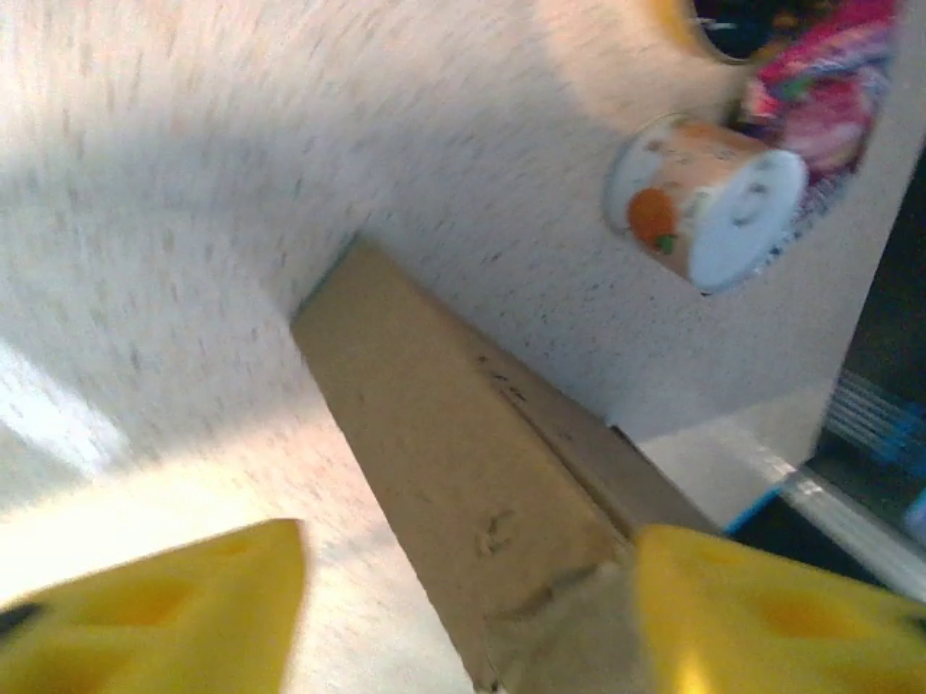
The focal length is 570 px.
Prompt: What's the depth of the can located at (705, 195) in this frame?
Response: Approx. 9.9 inches

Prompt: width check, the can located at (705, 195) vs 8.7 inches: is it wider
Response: No

